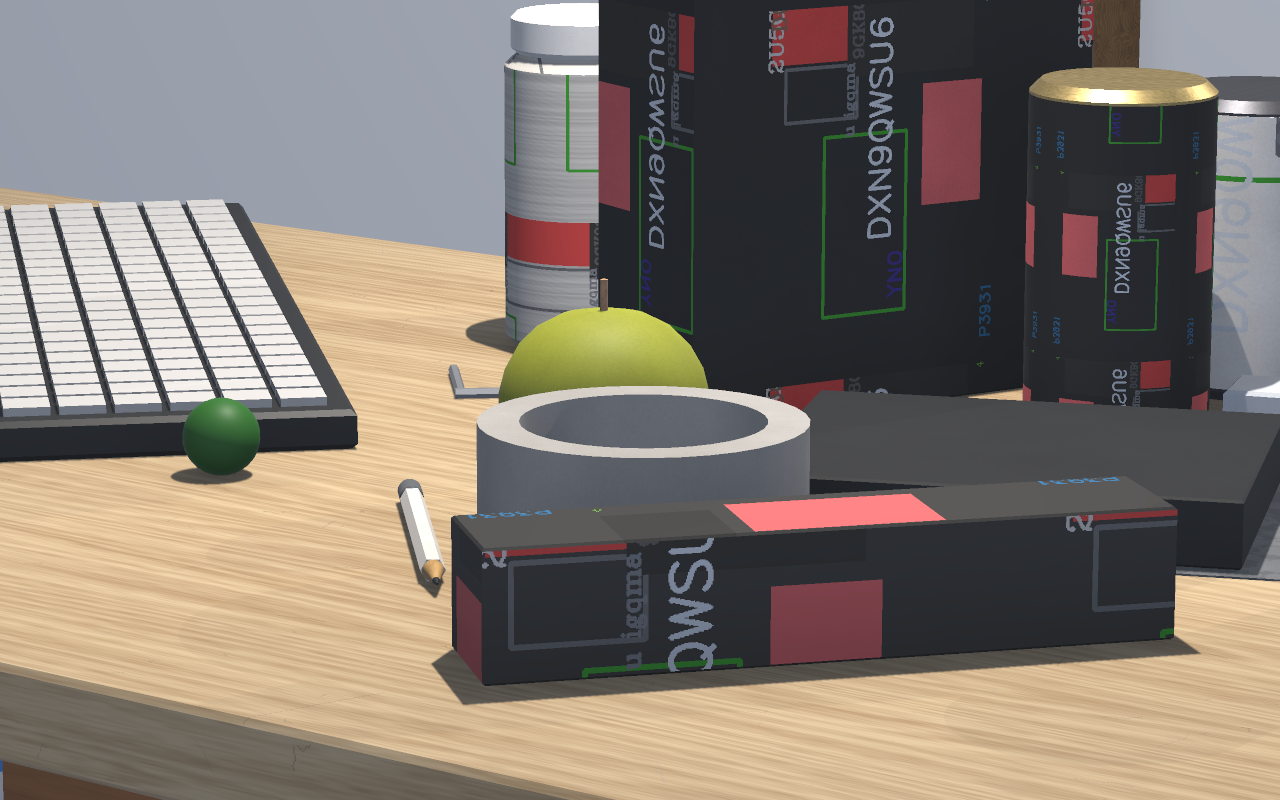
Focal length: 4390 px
camera depth of the box at (810,579) (feet)	4
pixel (742,547) distance from lens (feet)	4
farther of pixel (10,294) and the pencil at (421,531)	pixel (10,294)
estimated depth of the ball at (221,436) (feet)	5
